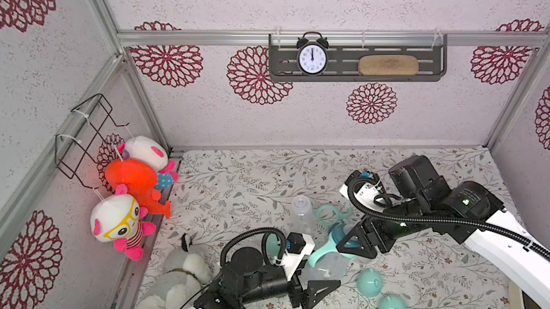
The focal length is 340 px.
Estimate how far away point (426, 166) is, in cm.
54.2
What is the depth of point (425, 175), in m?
0.538
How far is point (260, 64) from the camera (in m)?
1.030
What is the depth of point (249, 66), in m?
1.034
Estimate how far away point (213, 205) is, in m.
1.081
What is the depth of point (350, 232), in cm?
61.3
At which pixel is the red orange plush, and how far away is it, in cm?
(140, 183), 91.3 cm
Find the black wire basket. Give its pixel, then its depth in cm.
(76, 149), 76.7 cm
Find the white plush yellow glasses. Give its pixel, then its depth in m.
(117, 219), 0.807 m
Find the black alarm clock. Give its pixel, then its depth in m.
(312, 54), 0.914 m
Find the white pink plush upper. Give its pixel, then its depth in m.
(144, 148), 0.955 m
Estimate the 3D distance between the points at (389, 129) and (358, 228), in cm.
72.4
